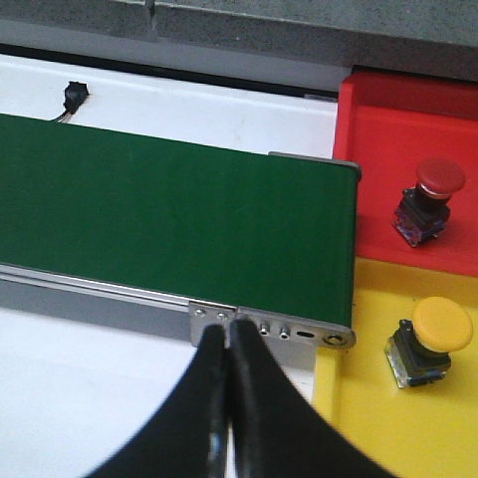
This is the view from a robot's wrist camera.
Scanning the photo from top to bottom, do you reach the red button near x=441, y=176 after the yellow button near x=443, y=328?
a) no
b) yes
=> a) no
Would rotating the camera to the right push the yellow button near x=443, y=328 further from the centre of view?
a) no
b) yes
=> a) no
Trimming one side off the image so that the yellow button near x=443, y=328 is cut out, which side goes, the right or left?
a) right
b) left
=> a) right
